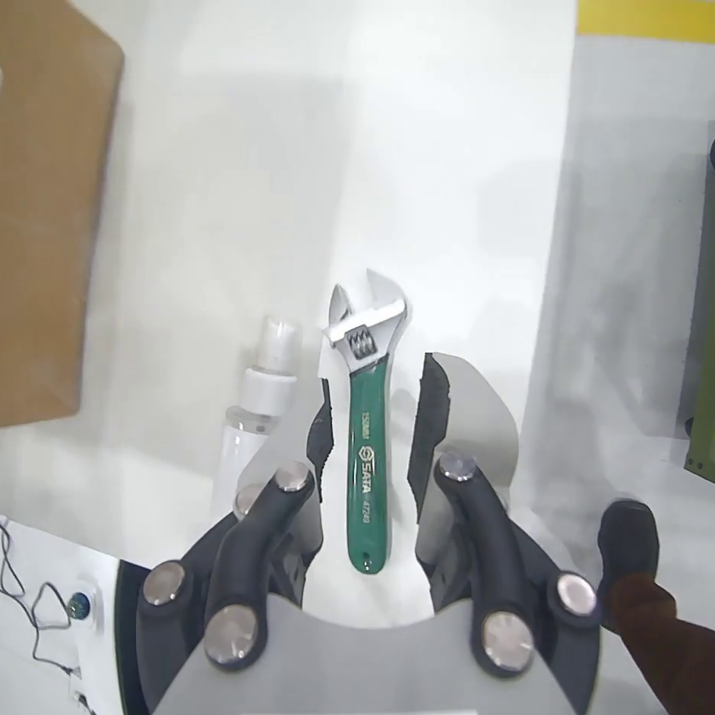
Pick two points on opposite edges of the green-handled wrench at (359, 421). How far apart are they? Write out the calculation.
Real size ≈ 15.0 cm
Edges: (349, 559), (370, 271)
Size in pixels = √((370 - 349)² + (559 - 271)²) = 289 px
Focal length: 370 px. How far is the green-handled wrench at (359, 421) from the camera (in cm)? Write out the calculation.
Distance = focal length · real size / size in pixels = 370 · 15.0 / 289 = 19.2 cm
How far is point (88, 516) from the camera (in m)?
0.240
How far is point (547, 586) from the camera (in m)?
0.068
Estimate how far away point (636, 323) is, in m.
0.689
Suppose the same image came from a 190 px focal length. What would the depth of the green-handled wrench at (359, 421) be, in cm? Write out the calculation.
Distance = focal length · real size / size in pixels = 190 · 15.0 / 289 = 9.9 cm
